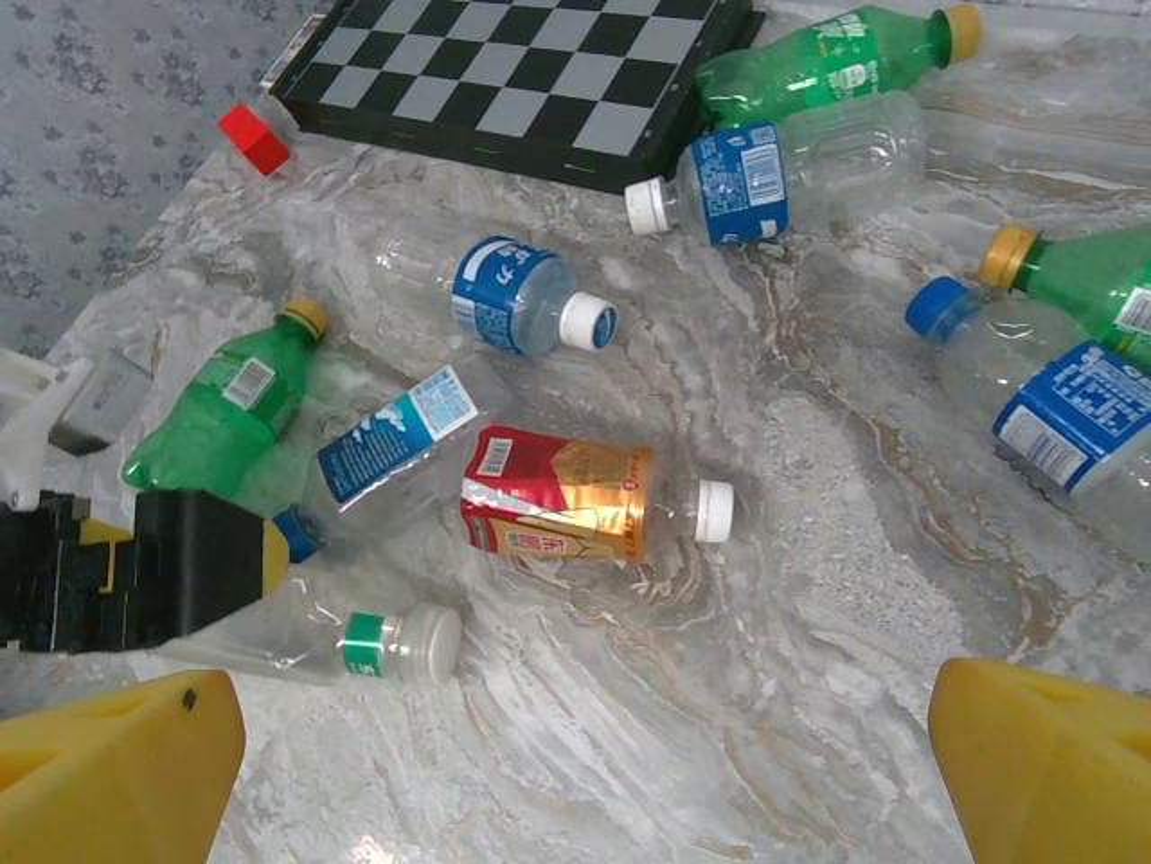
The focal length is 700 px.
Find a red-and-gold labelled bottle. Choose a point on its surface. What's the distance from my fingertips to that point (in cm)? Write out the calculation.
Where the fingertips would meet: at (585, 699), depth ≈ 9.3 cm
Red-and-gold labelled bottle: at (560, 495), depth ≈ 33.2 cm
Ahead = object depth − fingertip depth = 33.2 − 9.3 = 23.9 cm
Right of the fingertips ≈ -0.9 cm
Down from the fingertips ≈ -0.6 cm
Straight-line distance = √(ahead² + right² + down²) = √(23.9² + (-0.9)² + (-0.6)²) = 23.9 cm
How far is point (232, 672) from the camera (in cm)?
41.2
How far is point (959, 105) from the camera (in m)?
0.428
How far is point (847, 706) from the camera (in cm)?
31.5
